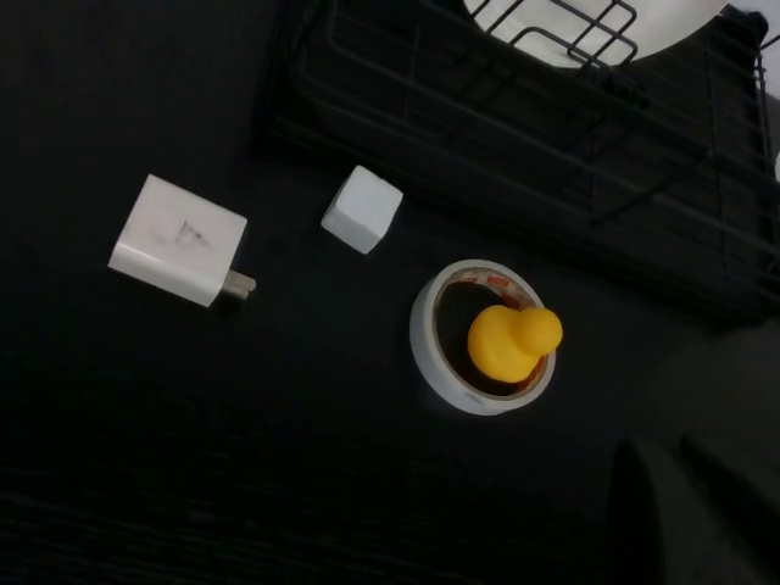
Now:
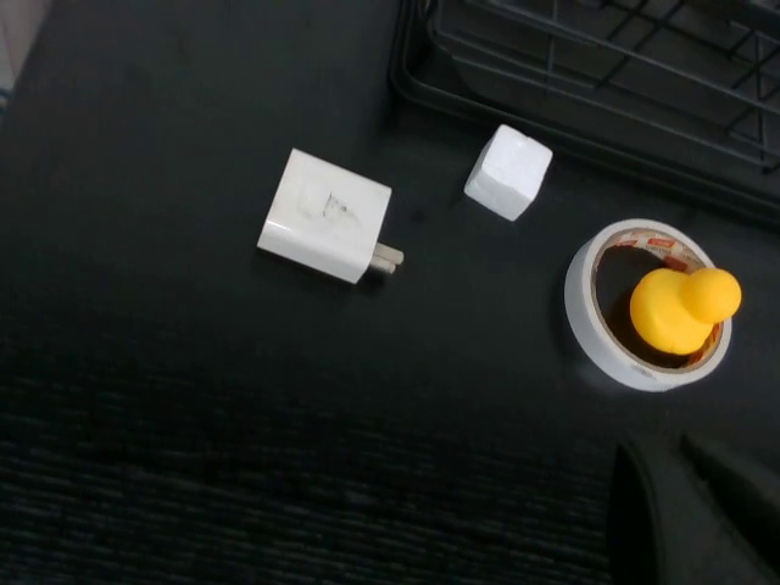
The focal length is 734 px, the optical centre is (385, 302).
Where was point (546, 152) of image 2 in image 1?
[397, 194]
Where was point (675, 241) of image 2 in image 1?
[510, 281]
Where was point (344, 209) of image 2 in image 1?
[198, 236]
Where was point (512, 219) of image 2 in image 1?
[364, 253]
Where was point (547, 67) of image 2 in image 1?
[402, 116]
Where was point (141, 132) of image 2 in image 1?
out of view
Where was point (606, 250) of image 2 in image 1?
[448, 286]
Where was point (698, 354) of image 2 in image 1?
[525, 382]
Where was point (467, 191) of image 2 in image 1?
[323, 225]
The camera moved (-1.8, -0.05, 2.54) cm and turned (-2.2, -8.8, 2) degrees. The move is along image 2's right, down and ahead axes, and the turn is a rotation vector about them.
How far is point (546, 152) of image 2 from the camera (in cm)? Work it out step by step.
Match in image 1: (397, 194)
Lens distortion: small
Without the rotation = (397, 194) rotated by (2.2, 8.8, -2) degrees = (507, 161)
Parallax in x = 507 - 546 = -39 px
Pixels from centre = 507 - 385 = 122 px
Depth = (focal length * move right - pixels from centre * move ahead) / parallax = (734 * (-1.8) - 122 * 2.54) / (-39) = (-1321.2 - 309.88) / (-39) = -1631.08 / (-39) = 41.8 cm
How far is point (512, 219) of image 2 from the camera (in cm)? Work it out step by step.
Match in image 1: (364, 253)
Lens distortion: small
Without the rotation = (364, 253) rotated by (2.2, 8.8, -2) degrees = (475, 223)
Parallax in x = 475 - 512 = -37 px
Pixels from centre = 475 - 385 = 90 px
Depth = (focal length * move right - pixels from centre * move ahead) / parallax = (734 * (-1.8) - 90 * 2.54) / (-37) = (-1321.2 - 228.6) / (-37) = -1549.8 / (-37) = 41.9 cm
